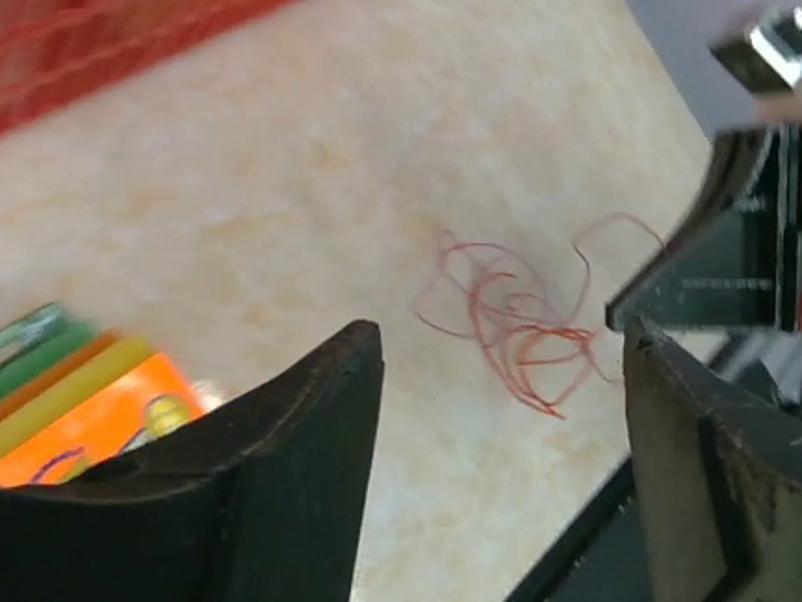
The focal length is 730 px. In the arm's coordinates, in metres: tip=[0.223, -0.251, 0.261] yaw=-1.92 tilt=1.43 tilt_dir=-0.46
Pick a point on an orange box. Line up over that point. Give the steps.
Orange box: pixel (147, 400)
Spot straight below the gripper: (170, 505)
Error right in the image: about -0.031 m
Error up in the image: about 0.025 m
Image right, in the arm's axes = (cos(yaw), sin(yaw)) = (cos(-1.92), sin(-1.92)) = (-0.342, -0.940)
Image up, in the arm's axes = (-sin(yaw), cos(yaw)) = (0.940, -0.342)
Move = error right * image right + error up * image up = -0.031 * (-0.342, -0.940) + 0.025 * (0.940, -0.342) = (0.034, 0.021) m
New position = tip + move = (0.223, -0.251) + (0.034, 0.021) = (0.257, -0.230) m
Distance to move = sqrt(0.034^2 + 0.021^2) = 0.040 m
Lined up before moving (within 0.02 m)? 0.040 >= 0.02, so no
